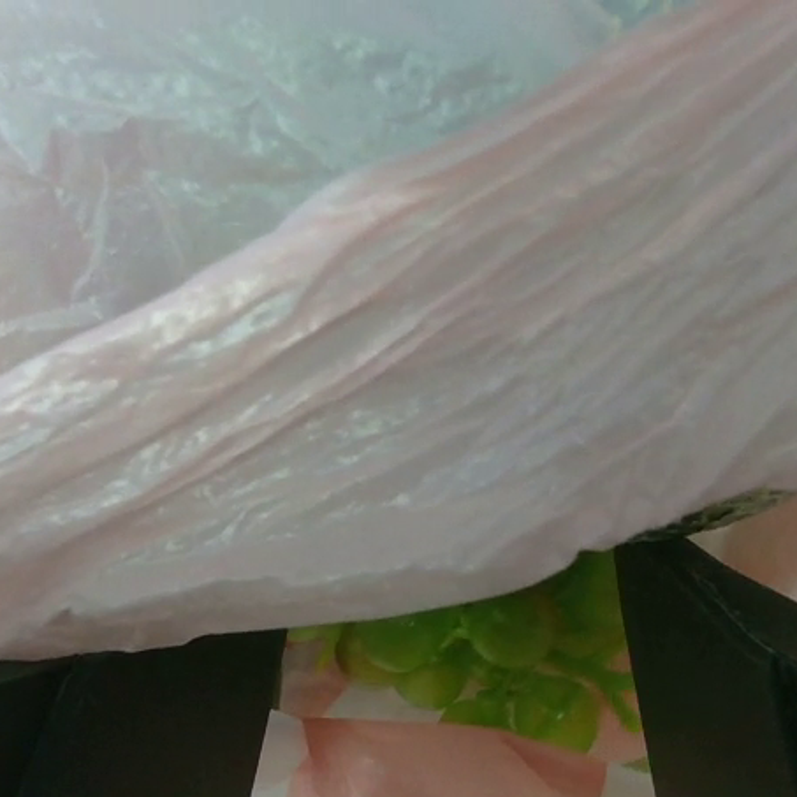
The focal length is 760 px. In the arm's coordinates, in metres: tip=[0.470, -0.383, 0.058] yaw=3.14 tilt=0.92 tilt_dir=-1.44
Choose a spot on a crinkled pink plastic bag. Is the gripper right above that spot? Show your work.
Crinkled pink plastic bag: at (479, 350)
Spot straight below the gripper: (453, 518)
Offset right in the picture ≈ 0.017 m
Offset up in the picture ≈ 0.025 m
Picture right, in the arm's axes = (cos(yaw), sin(yaw)) = (cos(3.14), sin(3.14)) = (-1.000, 0.002)
Picture up, in the arm's axes = (-sin(yaw), cos(yaw)) = (-0.002, -1.000)
Move = offset right × picture right + offset up × picture up = 0.017 × (-1.000, 0.002) + 0.025 × (-0.002, -1.000) = (-0.017, -0.025) m
New position = tip + move = (0.470, -0.383) + (-0.017, -0.025) = (0.453, -0.408) m
Distance to move = √((-0.017)² + (-0.025)²) = 0.030 m
Lined up (within 0.02 m)? 0.030 ≥ 0.02, so no
